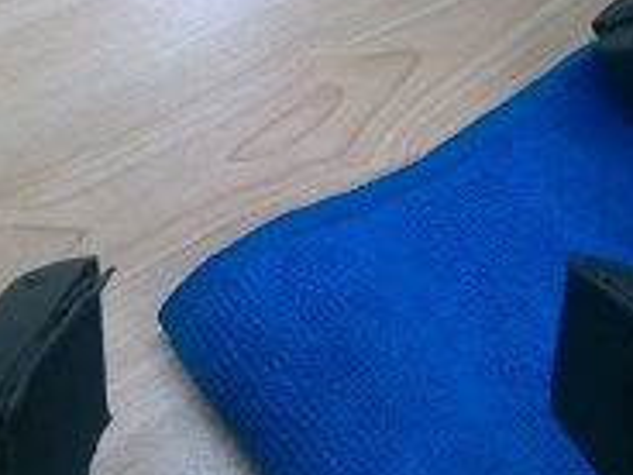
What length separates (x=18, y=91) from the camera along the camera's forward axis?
176 mm

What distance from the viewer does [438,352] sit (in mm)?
139

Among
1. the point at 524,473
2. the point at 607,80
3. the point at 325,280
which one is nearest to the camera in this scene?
the point at 524,473

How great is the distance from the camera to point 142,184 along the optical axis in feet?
0.546

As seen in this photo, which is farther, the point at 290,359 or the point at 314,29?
the point at 314,29

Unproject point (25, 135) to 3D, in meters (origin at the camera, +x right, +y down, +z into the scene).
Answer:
(-0.068, -0.024, 0.169)

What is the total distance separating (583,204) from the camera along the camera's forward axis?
0.571 feet

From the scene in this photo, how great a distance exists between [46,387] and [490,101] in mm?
150

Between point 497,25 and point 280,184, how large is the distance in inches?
3.27

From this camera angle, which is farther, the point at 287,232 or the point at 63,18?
the point at 63,18

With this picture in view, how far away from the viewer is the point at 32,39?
18.5cm

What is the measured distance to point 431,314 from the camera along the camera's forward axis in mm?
148

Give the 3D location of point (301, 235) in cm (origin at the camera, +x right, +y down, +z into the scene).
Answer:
(-0.4, 0.0, 15.2)

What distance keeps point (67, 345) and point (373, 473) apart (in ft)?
0.205

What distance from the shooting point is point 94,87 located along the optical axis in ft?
0.588

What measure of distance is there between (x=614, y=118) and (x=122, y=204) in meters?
0.118

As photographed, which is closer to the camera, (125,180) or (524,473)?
(524,473)

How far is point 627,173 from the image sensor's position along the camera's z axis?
0.591 feet

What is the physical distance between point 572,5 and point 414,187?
9.1cm

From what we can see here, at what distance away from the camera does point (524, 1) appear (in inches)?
8.61

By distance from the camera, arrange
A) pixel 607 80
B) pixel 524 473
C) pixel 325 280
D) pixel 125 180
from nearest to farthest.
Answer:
pixel 524 473, pixel 325 280, pixel 125 180, pixel 607 80

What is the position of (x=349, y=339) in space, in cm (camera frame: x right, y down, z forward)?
(0.6, 1.8, 13.4)
